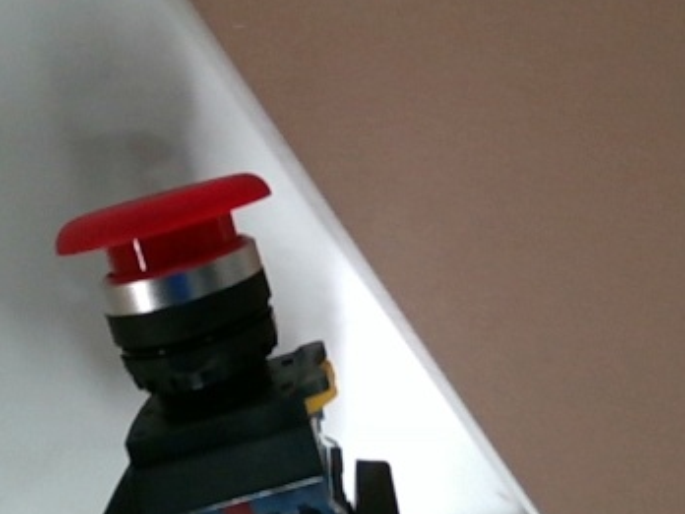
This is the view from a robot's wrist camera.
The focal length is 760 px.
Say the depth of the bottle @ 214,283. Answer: not visible
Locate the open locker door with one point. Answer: no open locker door in view
Does the gap between the lens and the point at 146,249 exceed 200 mm? Answer: no
I need to know if the point at 229,128 is closer than 100 mm to the camera. Answer: no
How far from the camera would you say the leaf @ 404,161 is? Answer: leaf not visible
